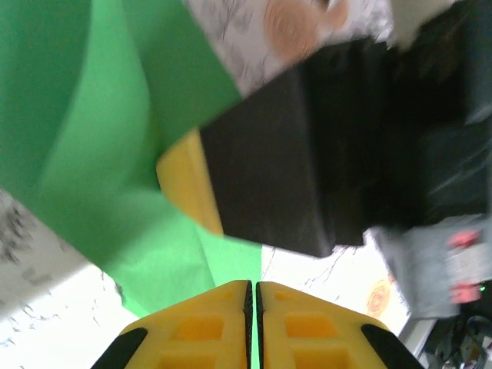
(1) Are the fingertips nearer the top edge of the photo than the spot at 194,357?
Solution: Yes.
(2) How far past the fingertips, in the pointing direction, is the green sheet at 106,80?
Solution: 47mm from the fingertips.
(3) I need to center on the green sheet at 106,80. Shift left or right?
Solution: Going by the photo, left.
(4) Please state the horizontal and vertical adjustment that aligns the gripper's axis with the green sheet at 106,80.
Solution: The gripper should go 55mm to the left and 59mm up.
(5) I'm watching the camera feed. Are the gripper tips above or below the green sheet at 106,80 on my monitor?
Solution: The gripper tips appear below the green sheet at 106,80 in the frame.
